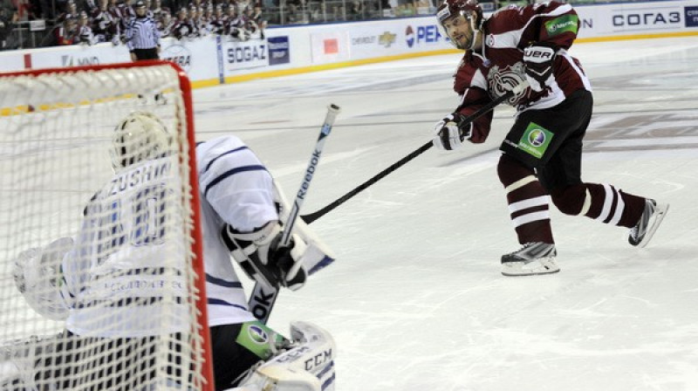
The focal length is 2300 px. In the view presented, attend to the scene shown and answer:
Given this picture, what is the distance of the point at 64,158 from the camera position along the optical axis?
5250 mm

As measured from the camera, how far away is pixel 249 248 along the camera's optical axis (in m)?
4.70

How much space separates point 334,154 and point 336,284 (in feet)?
24.2

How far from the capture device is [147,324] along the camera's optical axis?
4.52 meters

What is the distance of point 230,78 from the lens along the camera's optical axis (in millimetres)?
33969

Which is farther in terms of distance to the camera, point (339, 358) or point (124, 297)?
point (339, 358)

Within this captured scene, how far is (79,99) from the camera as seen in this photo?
400 cm

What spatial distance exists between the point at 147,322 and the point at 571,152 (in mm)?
4665

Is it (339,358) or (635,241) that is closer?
(339,358)

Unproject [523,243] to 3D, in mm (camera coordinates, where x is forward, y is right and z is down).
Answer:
(8844, 674, 183)

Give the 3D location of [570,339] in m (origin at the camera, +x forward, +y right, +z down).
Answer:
(6.97, 0.67, 0.44)

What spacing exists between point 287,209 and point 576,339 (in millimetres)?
2204

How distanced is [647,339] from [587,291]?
4.04ft

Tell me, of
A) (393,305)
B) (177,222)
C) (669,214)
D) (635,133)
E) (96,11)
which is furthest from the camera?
(96,11)

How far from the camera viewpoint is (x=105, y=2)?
104 ft

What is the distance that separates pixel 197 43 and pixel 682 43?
997 centimetres

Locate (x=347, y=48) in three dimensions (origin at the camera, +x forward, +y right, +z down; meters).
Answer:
(39.41, -0.02, -2.52)

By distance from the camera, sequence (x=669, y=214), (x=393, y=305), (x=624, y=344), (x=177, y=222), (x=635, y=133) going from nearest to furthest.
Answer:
(x=177, y=222) → (x=624, y=344) → (x=393, y=305) → (x=669, y=214) → (x=635, y=133)

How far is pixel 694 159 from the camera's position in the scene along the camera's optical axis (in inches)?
533

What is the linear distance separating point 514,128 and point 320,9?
3070cm

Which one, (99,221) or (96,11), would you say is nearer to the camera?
(99,221)

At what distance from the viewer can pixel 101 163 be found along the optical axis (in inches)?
201

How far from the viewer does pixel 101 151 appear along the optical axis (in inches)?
194
